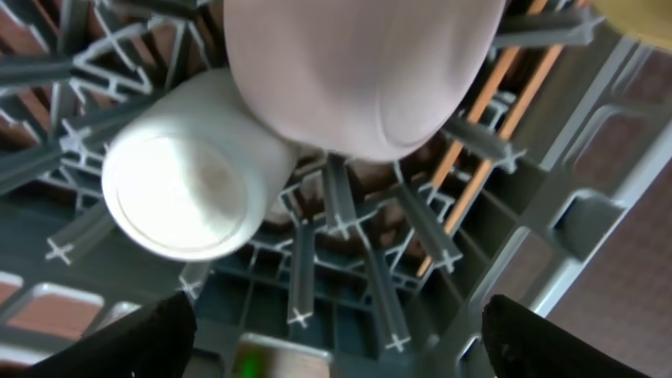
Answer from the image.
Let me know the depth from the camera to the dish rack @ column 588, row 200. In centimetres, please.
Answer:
The dish rack @ column 588, row 200 sits about 15.9cm away.
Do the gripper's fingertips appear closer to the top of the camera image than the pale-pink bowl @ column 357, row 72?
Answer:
No.
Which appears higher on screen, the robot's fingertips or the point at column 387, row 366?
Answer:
In the image, the robot's fingertips appear higher than the point at column 387, row 366.
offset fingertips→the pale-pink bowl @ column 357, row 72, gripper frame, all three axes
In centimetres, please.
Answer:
0.6cm to the right, 5.9cm up and 3.1cm forward in the hand's frame.
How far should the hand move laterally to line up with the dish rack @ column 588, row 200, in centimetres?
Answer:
Looks like 11.8cm to the right.
